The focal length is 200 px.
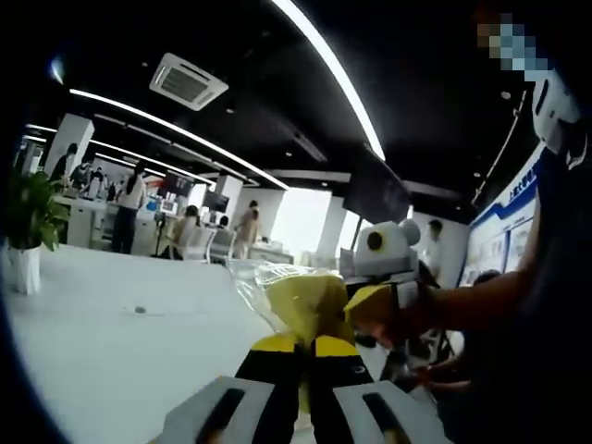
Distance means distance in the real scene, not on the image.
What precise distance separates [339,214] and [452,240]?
8.425 ft

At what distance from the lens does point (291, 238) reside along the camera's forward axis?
15.754ft

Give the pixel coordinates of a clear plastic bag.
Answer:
[310,305]

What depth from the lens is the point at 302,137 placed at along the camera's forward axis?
286.5cm

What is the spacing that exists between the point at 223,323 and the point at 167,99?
3.673 meters

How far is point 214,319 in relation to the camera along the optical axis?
0.527m

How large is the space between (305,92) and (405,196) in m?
1.866

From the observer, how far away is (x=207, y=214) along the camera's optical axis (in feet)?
10.260

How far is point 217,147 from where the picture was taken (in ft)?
10.903

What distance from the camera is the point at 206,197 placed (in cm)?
304.4

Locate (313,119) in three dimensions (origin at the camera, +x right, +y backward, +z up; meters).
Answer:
(0.104, -2.454, 1.723)

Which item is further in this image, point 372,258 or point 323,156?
point 323,156

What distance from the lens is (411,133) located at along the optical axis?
6.601ft

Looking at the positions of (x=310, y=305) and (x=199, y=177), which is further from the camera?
(x=199, y=177)

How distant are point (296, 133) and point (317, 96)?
35.35 inches

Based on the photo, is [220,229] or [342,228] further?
[342,228]

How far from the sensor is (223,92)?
6.569ft

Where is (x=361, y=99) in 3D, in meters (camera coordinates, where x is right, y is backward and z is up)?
(0.496, -1.378, 1.252)
